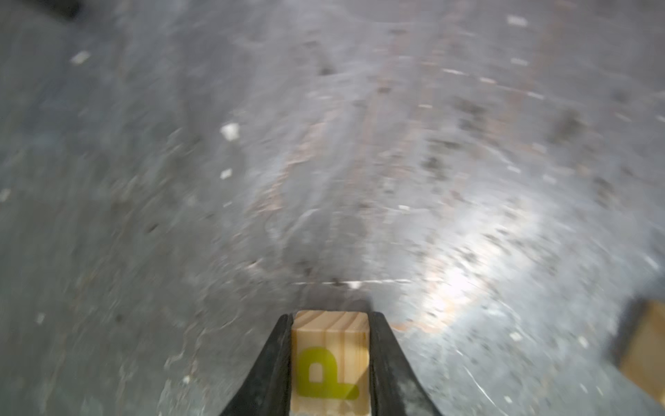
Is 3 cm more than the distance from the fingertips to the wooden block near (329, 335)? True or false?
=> true
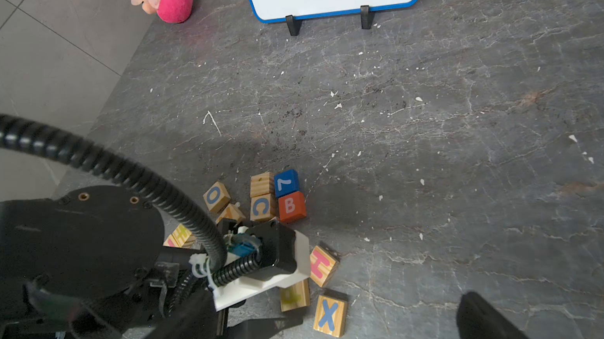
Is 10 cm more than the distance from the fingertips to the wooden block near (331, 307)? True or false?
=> false
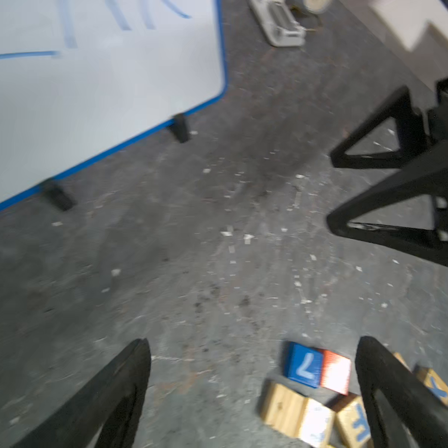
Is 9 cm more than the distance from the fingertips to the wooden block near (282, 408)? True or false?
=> false
